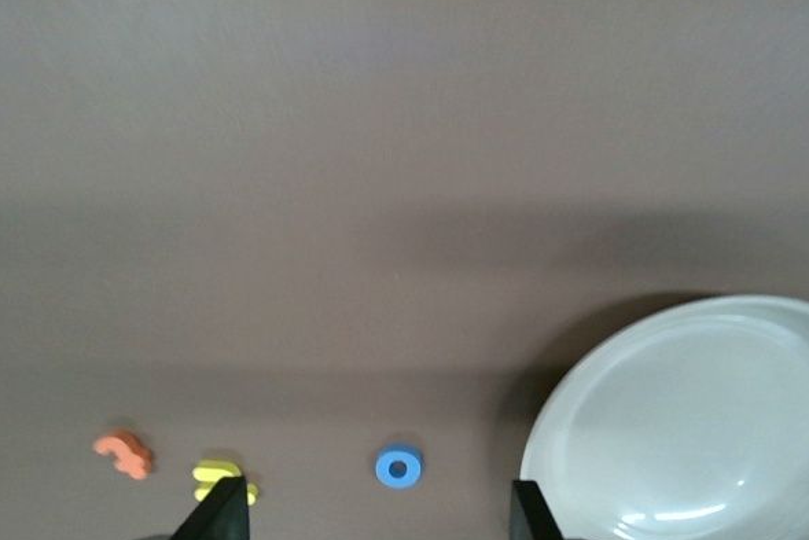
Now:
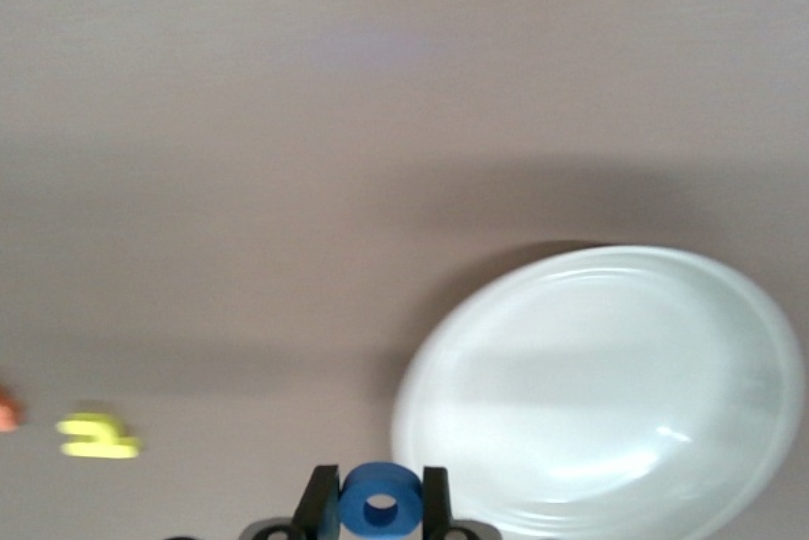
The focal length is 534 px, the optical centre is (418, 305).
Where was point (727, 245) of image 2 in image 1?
out of view
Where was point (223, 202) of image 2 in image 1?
[360, 260]
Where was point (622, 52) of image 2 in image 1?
[736, 120]
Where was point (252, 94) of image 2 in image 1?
[394, 163]
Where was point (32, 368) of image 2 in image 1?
[166, 417]
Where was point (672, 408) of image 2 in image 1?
[782, 453]
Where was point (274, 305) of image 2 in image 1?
[399, 356]
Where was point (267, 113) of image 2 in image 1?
[407, 179]
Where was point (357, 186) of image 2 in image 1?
[486, 244]
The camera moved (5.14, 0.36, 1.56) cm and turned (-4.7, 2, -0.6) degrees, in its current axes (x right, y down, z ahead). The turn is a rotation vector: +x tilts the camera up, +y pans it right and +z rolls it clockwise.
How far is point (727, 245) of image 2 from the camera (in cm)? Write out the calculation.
Match in image 1: out of view, so can't triangulate
Depth: about 25.4 cm
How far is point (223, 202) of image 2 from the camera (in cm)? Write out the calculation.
Match in image 1: (360, 260)
Lens distortion: small
Corrected for the turn = (360, 260) rotated by (4.7, -2, 0.6) degrees = (341, 214)
Disparity in x = 341 - 223 = 118 px
Pixels from centre = 341 - 418 = -77 px
Depth = (focal length * move right - pixels from centre * move ahead) / disparity = (534 * 5.14 - (-77) * 1.56) / 118 = (2744.76 - (-120.12)) / 118 = 2864.88 / 118 = 24.3 cm
